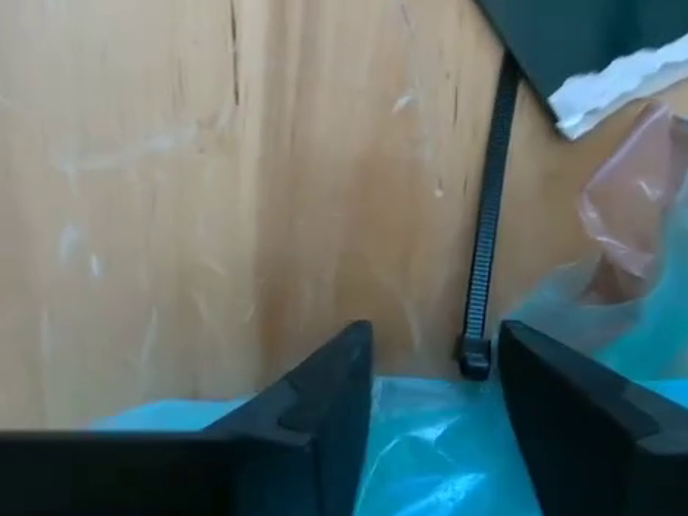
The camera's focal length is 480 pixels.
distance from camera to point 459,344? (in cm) ~10.6 centimeters.
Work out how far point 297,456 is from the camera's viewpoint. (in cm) ~5.8 centimeters.
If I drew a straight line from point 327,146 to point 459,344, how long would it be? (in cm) ~5.4 centimeters.
